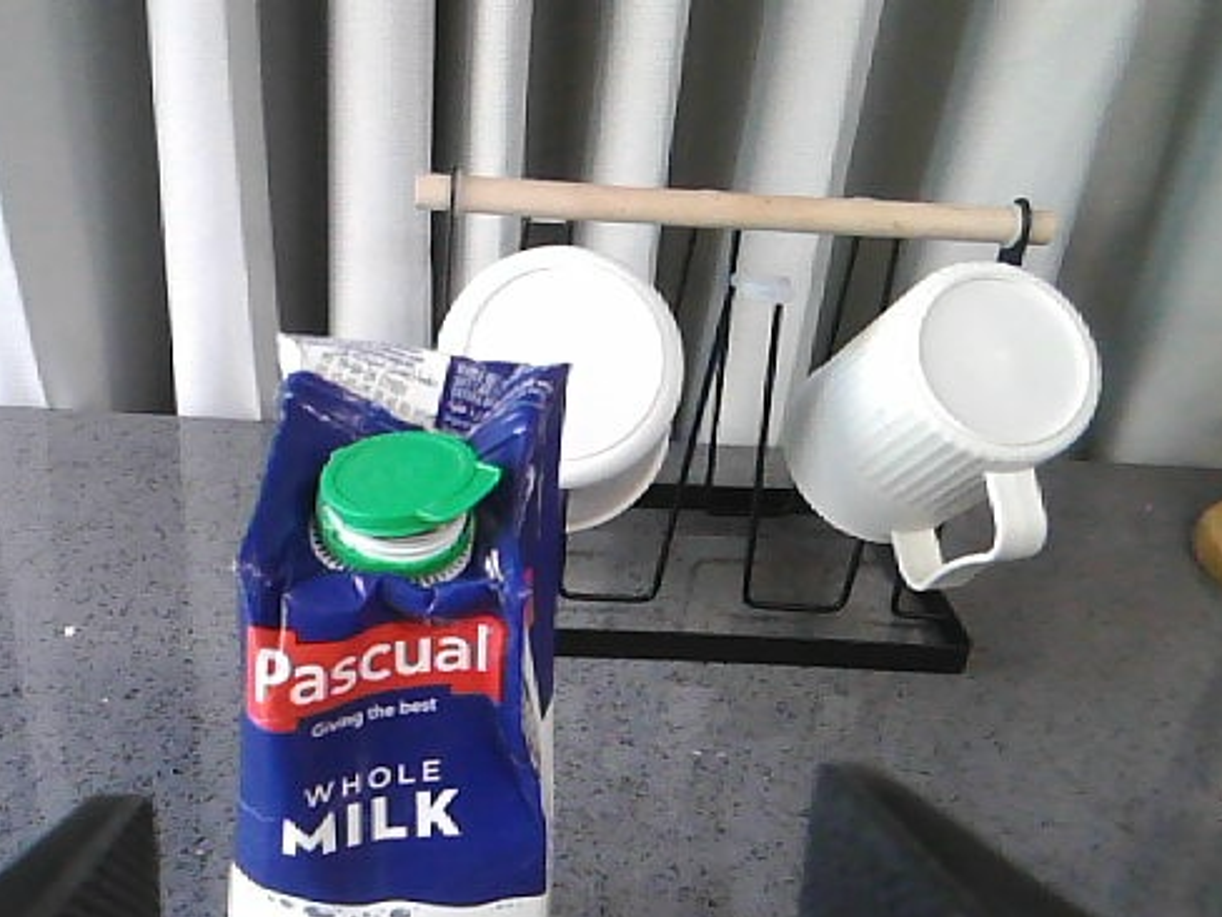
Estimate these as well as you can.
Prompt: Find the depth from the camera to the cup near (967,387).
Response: 42.0 cm.

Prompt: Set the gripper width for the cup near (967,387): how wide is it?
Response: 11.6 cm.

